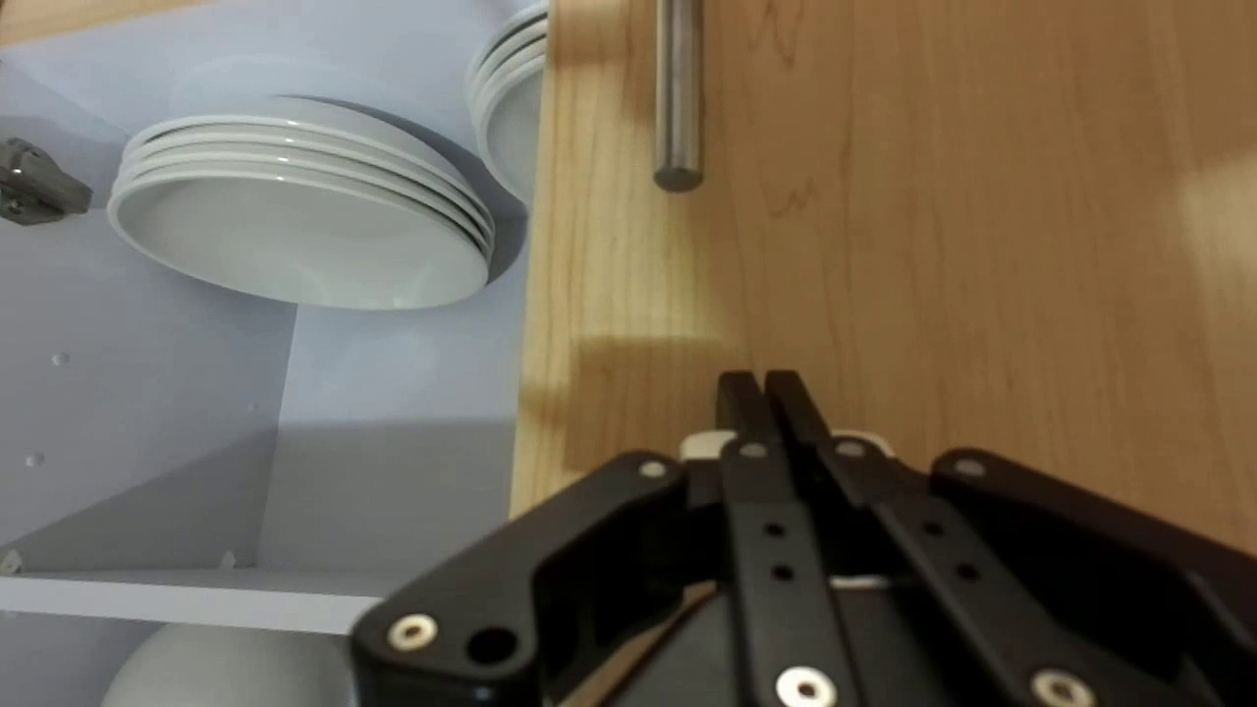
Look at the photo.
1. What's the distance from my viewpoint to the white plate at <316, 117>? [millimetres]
418
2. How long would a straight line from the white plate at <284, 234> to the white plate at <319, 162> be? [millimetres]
89
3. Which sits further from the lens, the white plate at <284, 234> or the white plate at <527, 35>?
white plate at <284, 234>
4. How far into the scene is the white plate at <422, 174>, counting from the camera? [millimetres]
436
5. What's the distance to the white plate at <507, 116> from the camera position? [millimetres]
407
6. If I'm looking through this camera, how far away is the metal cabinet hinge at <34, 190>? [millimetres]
454
